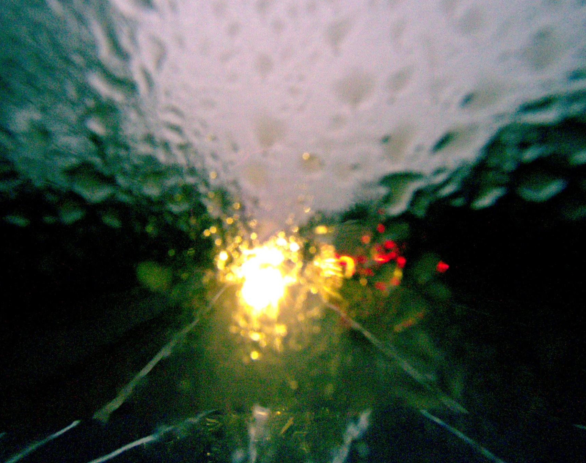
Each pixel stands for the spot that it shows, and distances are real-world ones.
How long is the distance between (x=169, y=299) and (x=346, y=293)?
22.0ft

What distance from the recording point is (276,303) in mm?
9413

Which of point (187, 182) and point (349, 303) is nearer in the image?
point (349, 303)

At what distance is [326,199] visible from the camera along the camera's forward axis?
34905mm

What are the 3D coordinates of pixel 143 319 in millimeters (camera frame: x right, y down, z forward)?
(-4113, 2396, 8145)

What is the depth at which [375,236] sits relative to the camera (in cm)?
1042

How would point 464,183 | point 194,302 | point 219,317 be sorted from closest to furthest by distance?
point 219,317 < point 194,302 < point 464,183

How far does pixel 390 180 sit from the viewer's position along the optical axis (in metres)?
40.6

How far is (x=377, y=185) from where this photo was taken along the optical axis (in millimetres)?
42620

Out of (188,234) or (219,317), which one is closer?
(219,317)

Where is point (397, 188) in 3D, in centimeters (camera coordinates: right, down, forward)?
(1303, -538, 4138)

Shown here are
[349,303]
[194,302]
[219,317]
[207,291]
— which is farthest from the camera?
[207,291]

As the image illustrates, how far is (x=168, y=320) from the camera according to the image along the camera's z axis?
24.8ft

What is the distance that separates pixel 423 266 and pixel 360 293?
57.6 feet

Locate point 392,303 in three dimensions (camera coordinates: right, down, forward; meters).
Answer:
(3.09, 2.26, 9.99)

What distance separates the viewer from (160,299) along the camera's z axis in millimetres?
11583

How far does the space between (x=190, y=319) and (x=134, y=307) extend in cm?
373

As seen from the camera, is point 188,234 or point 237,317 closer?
point 237,317

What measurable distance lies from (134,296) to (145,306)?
3375 millimetres

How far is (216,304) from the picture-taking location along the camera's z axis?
30.9 ft

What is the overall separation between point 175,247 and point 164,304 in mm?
24982

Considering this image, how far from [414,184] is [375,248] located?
3050 centimetres

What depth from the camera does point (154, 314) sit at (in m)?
8.78
